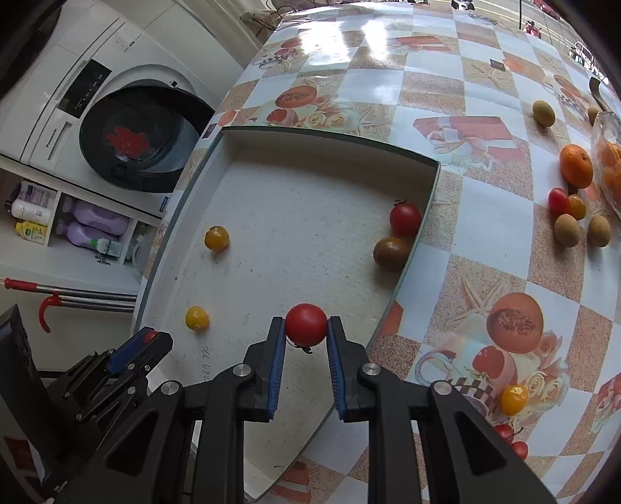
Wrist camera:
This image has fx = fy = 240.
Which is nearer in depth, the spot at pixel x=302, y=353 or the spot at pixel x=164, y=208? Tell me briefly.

Going with the spot at pixel x=302, y=353.

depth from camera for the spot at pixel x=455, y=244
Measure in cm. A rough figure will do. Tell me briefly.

14 cm.

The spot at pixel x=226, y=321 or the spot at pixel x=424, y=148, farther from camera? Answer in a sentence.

My answer is the spot at pixel x=226, y=321.

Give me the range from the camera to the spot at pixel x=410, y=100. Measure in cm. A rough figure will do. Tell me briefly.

17 cm, roughly.

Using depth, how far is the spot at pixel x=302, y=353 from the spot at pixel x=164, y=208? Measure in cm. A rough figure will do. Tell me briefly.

Just about 93 cm.

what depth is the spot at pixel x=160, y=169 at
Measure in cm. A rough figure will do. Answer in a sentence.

That's 69 cm.

